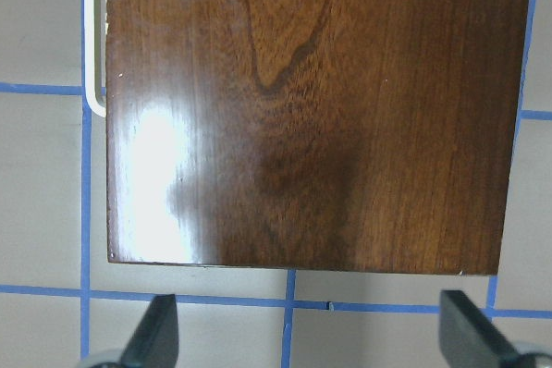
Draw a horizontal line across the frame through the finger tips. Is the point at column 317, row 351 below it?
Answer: yes
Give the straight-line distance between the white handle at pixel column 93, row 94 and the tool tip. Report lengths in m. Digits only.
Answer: 0.237
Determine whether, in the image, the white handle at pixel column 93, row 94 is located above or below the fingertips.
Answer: above
